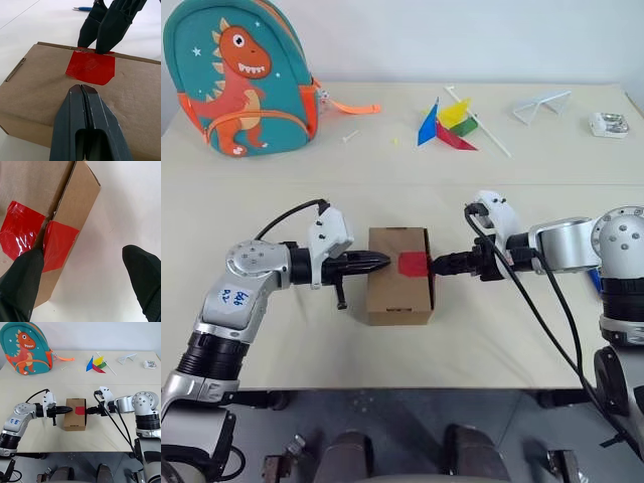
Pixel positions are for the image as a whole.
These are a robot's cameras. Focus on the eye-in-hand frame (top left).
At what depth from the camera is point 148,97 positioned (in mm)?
106

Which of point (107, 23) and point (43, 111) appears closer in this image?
point (43, 111)

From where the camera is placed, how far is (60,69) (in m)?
0.12

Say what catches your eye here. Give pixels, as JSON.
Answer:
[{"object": "slim blue stick", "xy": [83, 8]}]

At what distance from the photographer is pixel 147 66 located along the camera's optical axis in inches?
5.09

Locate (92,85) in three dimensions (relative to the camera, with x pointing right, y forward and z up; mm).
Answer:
(10, 111, -4)

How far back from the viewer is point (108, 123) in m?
0.06

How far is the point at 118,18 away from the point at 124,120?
0.09m

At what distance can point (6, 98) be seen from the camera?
0.310 ft

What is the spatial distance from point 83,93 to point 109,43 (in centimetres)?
8.3

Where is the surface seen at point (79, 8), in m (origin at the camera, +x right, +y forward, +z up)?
(-0.003, 0.422, 0.232)

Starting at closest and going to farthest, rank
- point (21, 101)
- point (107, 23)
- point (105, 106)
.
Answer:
point (105, 106), point (21, 101), point (107, 23)

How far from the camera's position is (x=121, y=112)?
0.10 m

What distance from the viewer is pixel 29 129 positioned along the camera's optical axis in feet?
0.32

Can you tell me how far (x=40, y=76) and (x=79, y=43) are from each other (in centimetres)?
8.5

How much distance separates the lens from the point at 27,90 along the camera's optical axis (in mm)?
102

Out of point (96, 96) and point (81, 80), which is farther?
point (81, 80)

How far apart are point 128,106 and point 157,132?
0.02 m
